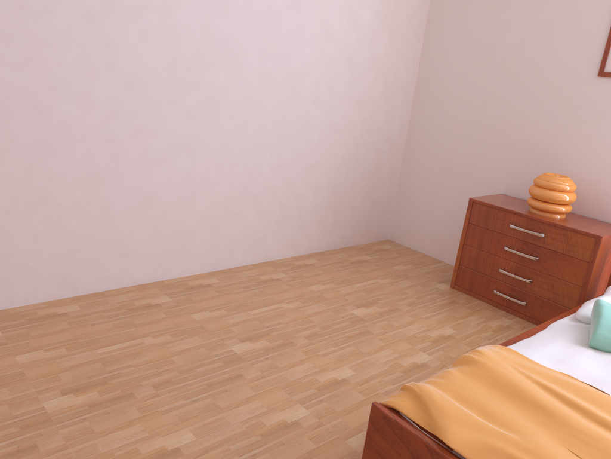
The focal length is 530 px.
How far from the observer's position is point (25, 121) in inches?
93.2

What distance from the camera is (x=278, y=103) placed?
3262 millimetres

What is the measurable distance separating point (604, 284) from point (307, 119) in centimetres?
204

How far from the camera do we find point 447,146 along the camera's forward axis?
12.8 feet

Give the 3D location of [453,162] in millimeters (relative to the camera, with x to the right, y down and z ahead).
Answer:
(1090, -489, 3891)

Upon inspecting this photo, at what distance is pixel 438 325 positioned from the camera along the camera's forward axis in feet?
9.72

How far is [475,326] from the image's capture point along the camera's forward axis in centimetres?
301

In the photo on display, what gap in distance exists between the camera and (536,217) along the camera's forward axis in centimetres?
305

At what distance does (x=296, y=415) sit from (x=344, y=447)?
0.77 ft

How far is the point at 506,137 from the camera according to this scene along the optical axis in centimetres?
357

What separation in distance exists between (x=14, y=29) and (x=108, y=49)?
15.9 inches

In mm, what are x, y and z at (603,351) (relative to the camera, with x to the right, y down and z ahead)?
(1223, 498, 2171)

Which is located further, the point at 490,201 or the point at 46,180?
the point at 490,201

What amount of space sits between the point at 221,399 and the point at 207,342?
0.44 m

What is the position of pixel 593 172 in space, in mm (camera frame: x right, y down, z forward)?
(1734, -343, 3181)

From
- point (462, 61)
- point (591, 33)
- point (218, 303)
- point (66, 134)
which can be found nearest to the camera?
point (66, 134)

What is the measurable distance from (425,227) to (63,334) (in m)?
2.72

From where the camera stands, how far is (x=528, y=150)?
3462 mm

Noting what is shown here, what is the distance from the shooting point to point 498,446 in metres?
1.49

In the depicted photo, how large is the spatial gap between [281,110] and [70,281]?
1568mm

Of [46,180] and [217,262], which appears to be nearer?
[46,180]

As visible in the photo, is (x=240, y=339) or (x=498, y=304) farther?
(x=498, y=304)

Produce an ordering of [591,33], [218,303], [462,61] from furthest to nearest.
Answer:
[462,61] → [591,33] → [218,303]
